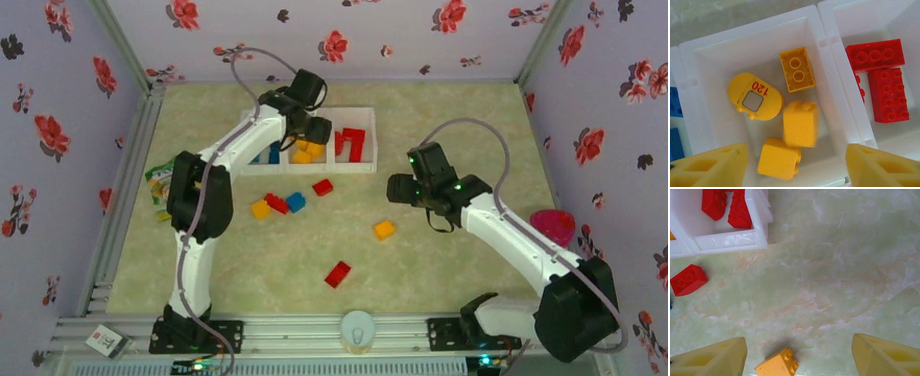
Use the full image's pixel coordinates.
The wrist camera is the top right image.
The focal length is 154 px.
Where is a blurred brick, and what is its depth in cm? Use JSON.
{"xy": [801, 123], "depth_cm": 16.5}
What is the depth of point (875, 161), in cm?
6.7
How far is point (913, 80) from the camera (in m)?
0.19
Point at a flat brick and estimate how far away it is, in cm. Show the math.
Position in the image: (797, 69)
Opposite edges: (792, 50), (802, 89)
Size in the image = sqrt((802 - 792)^2 + (89 - 50)^2) = 40 px
Real size: about 4.8 cm
Depth = focal length * real size / size in the image = 154 * 4.8 / 40 = 18.5 cm
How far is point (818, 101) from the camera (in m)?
0.20
